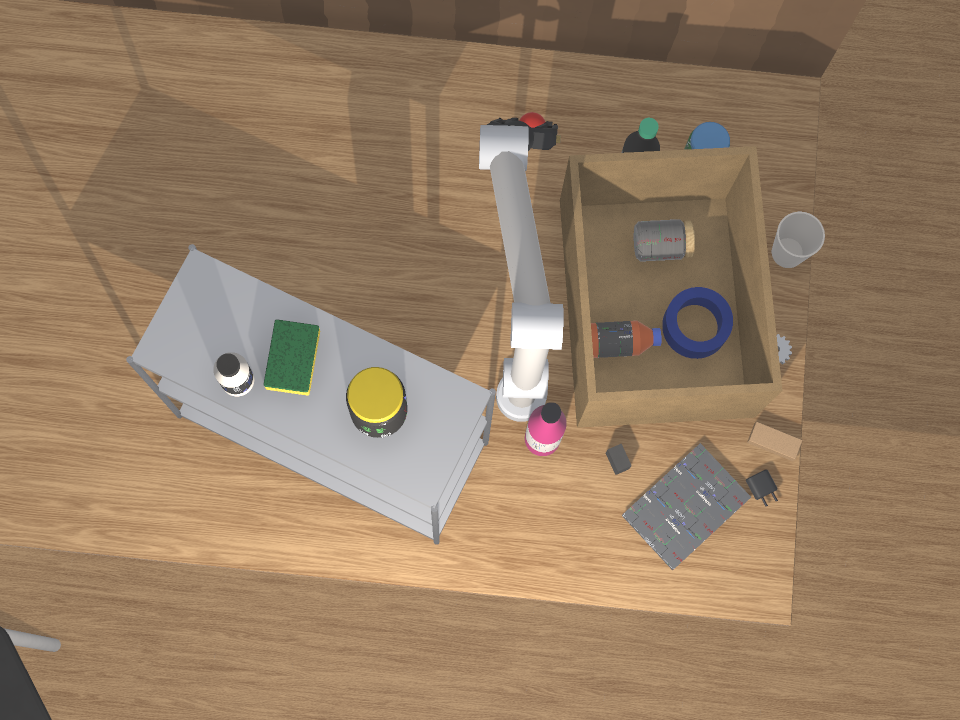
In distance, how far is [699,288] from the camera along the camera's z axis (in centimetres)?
259.1

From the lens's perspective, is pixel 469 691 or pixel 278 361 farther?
pixel 469 691

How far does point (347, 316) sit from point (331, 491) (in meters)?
0.299

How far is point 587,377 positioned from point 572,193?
299mm

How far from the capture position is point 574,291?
249.8 centimetres

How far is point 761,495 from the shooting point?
2545 mm

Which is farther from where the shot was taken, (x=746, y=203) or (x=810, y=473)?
(x=810, y=473)

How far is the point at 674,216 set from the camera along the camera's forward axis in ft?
8.757

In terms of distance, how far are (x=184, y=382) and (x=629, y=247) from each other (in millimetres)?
859

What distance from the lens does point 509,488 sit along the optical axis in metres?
2.560

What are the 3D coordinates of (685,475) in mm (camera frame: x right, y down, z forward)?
(340, 191, 2554)

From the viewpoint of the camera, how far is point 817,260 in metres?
3.541

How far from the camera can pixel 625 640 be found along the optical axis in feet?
10.954

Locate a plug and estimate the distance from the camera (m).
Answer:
[762, 485], 2.548 m

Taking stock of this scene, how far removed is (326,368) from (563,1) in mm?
828

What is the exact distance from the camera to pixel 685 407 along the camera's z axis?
8.095ft

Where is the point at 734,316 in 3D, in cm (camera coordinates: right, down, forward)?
(43.3, -7.4, 263.1)

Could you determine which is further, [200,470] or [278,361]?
[200,470]
